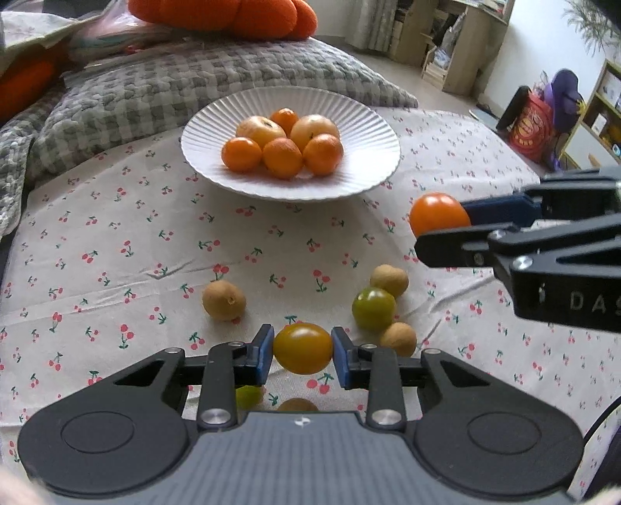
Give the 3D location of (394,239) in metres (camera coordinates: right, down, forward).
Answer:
(0.082, -0.022, 0.245)

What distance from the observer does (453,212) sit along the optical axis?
0.434ft

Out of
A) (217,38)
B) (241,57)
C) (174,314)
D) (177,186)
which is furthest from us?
(217,38)

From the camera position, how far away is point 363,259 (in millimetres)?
233

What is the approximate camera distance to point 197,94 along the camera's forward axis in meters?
0.303

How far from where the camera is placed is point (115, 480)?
0.034 metres

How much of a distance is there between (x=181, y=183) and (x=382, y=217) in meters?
0.199

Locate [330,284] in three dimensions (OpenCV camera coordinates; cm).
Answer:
(2.1, 1.5, 21.8)

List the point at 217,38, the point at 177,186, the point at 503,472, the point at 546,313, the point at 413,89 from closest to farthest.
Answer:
1. the point at 503,472
2. the point at 546,313
3. the point at 177,186
4. the point at 217,38
5. the point at 413,89

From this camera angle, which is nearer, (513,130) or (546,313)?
(546,313)

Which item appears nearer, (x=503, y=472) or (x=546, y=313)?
(x=503, y=472)

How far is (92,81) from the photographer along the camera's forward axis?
0.285 metres

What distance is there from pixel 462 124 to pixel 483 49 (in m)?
1.755

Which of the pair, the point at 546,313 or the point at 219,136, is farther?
the point at 219,136

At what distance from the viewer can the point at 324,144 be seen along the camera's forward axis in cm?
23.6

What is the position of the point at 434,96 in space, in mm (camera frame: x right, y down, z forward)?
(834, -1060, 1457)

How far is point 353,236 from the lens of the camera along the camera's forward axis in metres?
0.244

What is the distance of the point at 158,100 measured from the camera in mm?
285

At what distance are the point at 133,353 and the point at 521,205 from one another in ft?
0.834

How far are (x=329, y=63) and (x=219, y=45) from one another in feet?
0.620

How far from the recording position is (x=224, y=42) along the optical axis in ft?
1.213

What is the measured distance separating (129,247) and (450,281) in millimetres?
281

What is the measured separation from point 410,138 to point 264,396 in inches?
14.78
